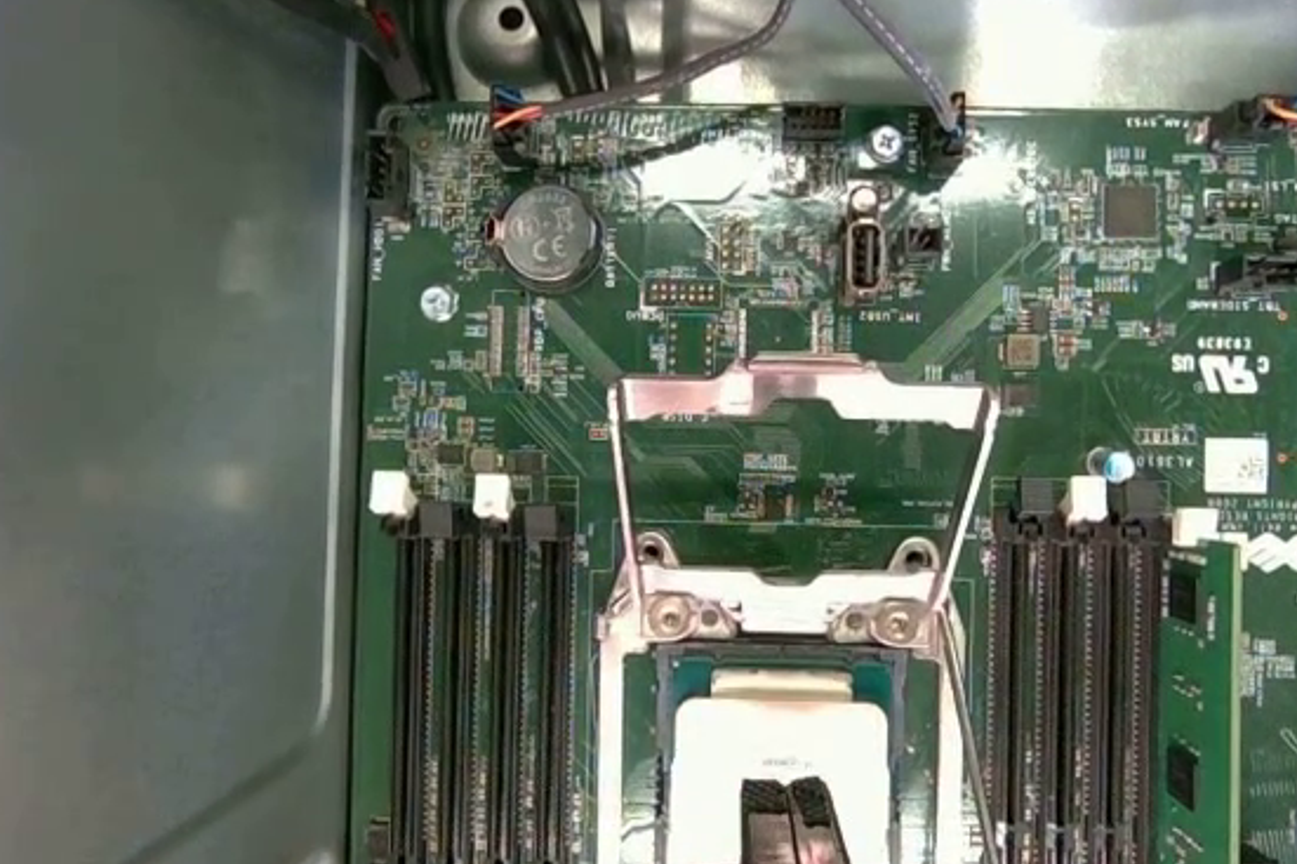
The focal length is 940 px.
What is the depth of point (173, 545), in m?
0.139
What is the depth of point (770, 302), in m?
0.197
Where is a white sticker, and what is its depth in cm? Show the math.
Position in the image: (1234, 464)
Edge pixels: (1204, 467), (1267, 467)
Span in the image = 1267 - 1204 = 63 px
Real span ~ 1.3 cm
Depth = focal length * real span / span in the image = 940 * 1.3 / 63 = 19.4 cm
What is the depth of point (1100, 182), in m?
0.196
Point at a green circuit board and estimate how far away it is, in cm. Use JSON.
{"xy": [1168, 295], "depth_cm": 19.5}
